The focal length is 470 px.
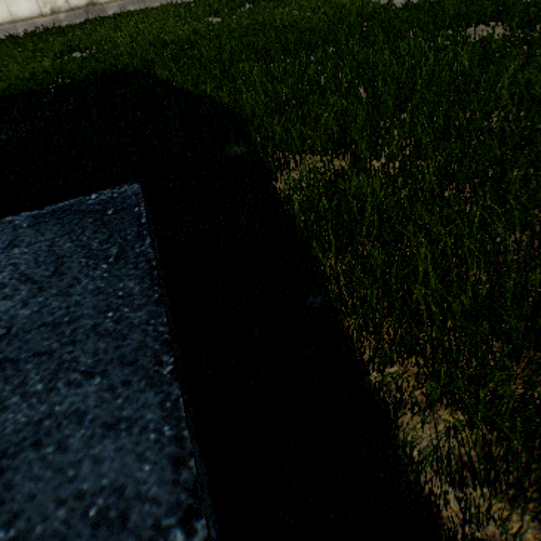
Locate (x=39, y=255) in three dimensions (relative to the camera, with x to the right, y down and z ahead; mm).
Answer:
(-2314, -176, 4747)

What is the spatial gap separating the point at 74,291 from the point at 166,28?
45.4ft

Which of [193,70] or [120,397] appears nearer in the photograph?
[120,397]

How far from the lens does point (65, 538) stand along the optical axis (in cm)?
261

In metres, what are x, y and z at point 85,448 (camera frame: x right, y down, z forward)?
(-1.11, 1.04, 2.99)

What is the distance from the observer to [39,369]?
11.6 ft

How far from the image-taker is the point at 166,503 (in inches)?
105

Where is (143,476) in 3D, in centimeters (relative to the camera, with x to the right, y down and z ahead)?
(-71, 112, 279)

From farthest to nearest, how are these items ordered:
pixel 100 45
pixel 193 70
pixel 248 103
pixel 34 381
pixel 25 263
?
pixel 100 45 → pixel 193 70 → pixel 248 103 → pixel 25 263 → pixel 34 381

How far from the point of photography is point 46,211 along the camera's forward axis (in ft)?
18.0

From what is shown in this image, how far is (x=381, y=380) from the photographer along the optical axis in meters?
3.50

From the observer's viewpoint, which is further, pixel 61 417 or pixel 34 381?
pixel 34 381

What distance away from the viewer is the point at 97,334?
12.3 ft

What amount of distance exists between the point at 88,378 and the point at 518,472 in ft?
9.23

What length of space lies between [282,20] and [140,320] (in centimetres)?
1228

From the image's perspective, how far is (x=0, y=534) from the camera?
2.68 m

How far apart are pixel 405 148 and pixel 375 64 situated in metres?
3.34

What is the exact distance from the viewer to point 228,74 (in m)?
9.96

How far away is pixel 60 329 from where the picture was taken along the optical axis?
12.6ft

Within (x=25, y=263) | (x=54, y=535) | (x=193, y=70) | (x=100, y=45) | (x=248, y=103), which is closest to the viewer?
(x=54, y=535)

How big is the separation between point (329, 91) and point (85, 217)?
15.6 feet

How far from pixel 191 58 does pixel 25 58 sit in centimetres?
712

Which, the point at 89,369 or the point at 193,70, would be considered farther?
the point at 193,70
